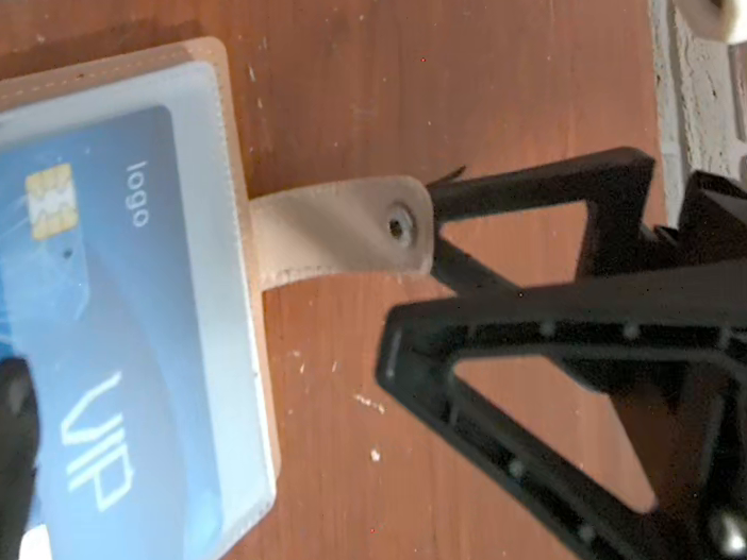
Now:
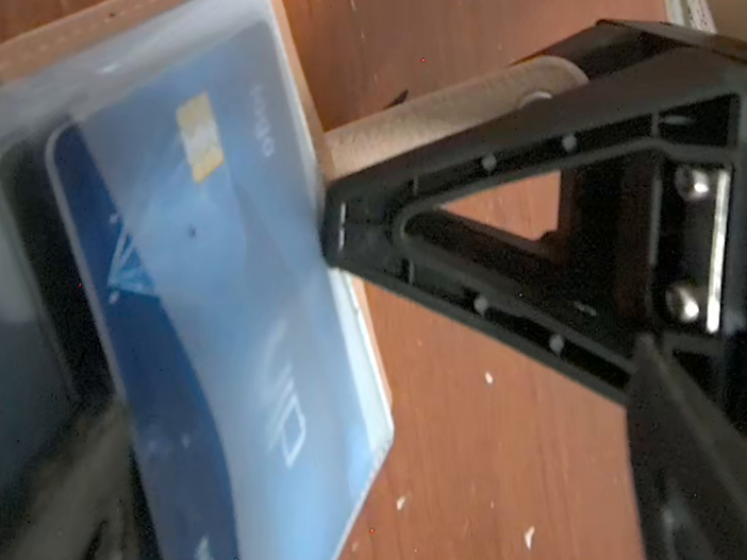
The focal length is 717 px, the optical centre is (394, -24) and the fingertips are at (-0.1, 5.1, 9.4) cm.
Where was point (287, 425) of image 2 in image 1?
[105, 471]
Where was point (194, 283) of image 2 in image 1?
[18, 325]
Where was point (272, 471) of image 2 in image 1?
[73, 512]
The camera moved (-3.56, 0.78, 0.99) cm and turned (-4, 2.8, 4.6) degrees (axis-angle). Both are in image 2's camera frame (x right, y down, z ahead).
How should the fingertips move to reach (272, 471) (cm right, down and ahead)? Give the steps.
Match in image 1: (73, 512)
Lens distortion: small
Without the rotation = (73, 512) rotated by (4, -2.8, -4.6) degrees = (88, 472)
Shift in x = 88 - 272 = -184 px
Pixels from centre = 88 - 394 = -306 px
Depth = (focal length * move right - pixels from centre * move ahead) / shift = (717 * (-3.56) - (-306) * 0.99) / (-184) = (-2552.52 - (-302.94)) / (-184) = -2249.58 / (-184) = 12.2 cm
Right of the camera ~ -2.1 cm
Down from the camera ~ 7.9 cm
Offset = (right, down, depth) - fingertips = (-2.1, 7.9, 12.2) - (-0.1, 5.1, 9.4) = (-2.0, 2.8, 2.8) cm
Would the fingertips close on that exact spot? no
